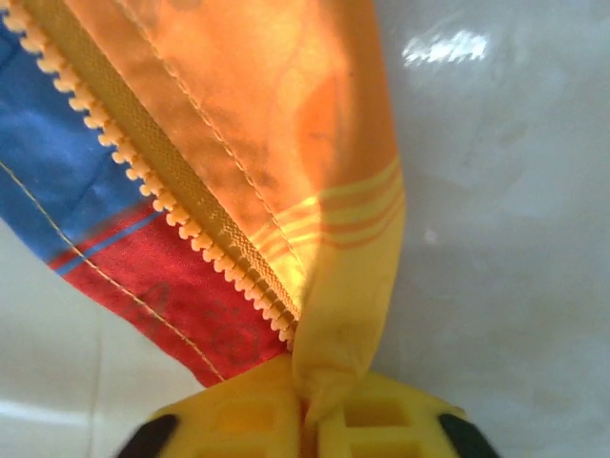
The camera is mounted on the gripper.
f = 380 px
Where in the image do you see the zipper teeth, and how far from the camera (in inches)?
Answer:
(181,211), 3.0 inches
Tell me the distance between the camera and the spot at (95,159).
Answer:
2.9 inches
